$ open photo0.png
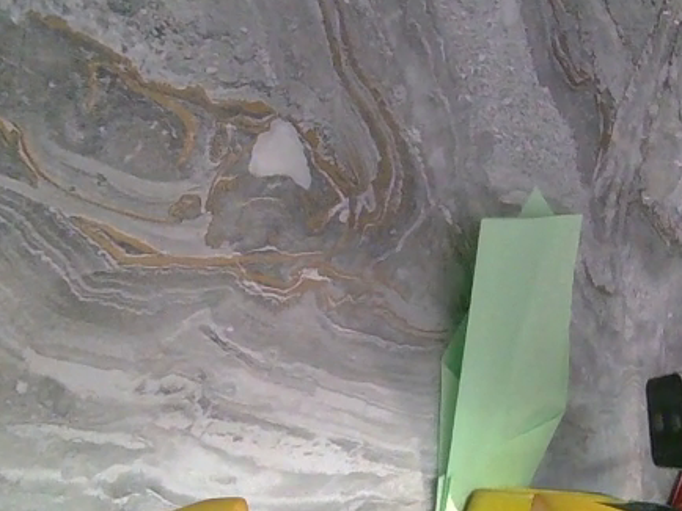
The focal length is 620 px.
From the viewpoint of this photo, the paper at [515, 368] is 26.4 cm away.
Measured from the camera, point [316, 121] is 18.9 cm away.
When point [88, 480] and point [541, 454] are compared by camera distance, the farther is point [541, 454].
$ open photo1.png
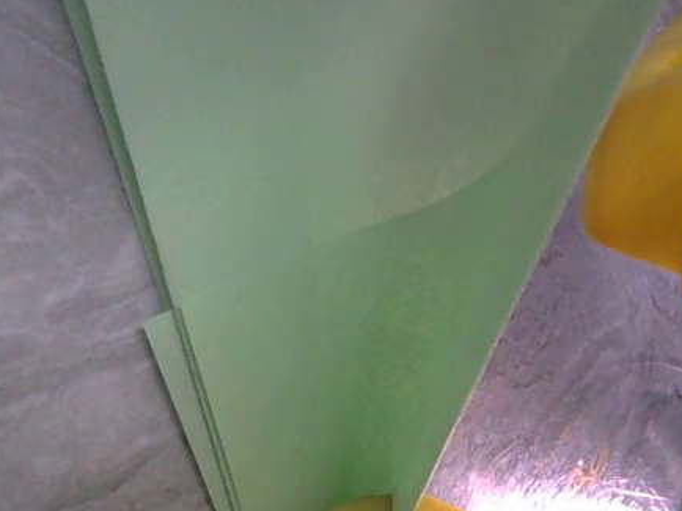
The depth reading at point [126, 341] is 7.2 cm.
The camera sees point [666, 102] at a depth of 6.2 cm.
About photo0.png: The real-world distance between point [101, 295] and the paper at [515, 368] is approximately 18.0 cm.
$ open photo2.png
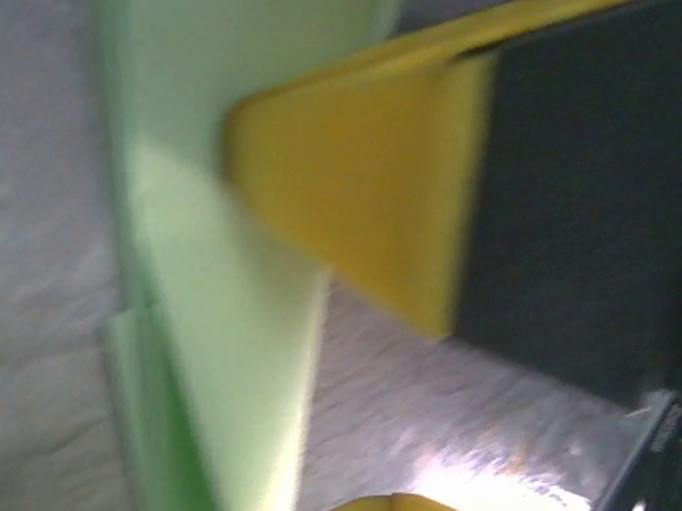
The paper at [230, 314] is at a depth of 10.4 cm.
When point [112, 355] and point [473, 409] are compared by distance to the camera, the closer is point [112, 355].
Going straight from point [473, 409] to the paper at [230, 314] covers 9.3 cm.
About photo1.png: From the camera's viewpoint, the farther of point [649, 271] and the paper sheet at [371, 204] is point [649, 271].
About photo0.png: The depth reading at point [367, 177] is 20.3 cm.
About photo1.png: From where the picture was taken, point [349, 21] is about 10.1 cm away.
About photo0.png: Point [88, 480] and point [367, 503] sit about 10.1 cm from each other.
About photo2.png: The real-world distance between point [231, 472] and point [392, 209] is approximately 6.0 cm.
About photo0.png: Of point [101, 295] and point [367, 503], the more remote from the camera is point [367, 503].
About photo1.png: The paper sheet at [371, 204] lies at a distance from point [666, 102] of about 4.8 cm.
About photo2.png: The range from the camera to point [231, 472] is 10.8 cm.
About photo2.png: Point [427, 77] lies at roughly 7.0 cm from the camera.
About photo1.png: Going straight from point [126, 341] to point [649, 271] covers 19.9 cm.
